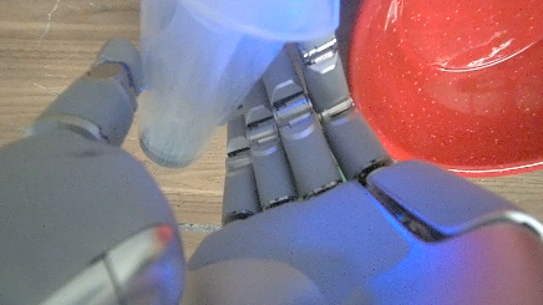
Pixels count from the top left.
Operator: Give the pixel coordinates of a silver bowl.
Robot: Can't see any silver bowl.
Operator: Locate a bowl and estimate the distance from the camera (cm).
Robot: (501, 29), 15.8 cm
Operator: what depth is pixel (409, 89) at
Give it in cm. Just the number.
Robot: 17.6
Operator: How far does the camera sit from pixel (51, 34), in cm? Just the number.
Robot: 18.7
